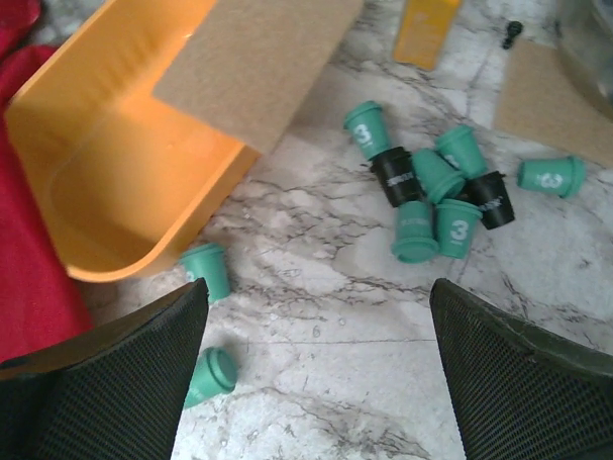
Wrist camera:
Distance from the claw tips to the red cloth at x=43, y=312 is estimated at 20.5 centimeters.
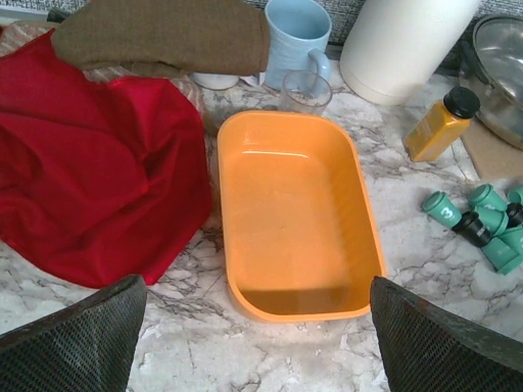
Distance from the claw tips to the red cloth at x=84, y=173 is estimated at 29.3 centimeters.
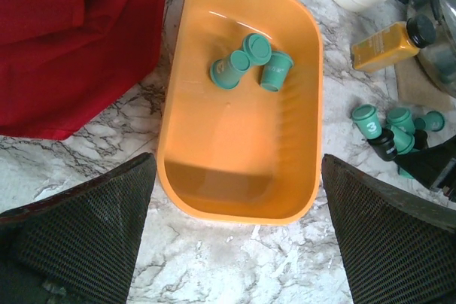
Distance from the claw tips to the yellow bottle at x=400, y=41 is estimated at 34.6 centimeters.
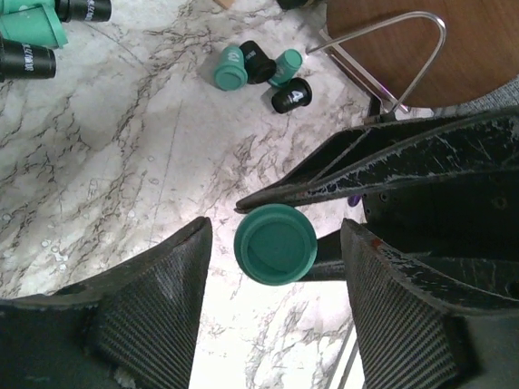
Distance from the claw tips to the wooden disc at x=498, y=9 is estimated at 37.7 centimeters.
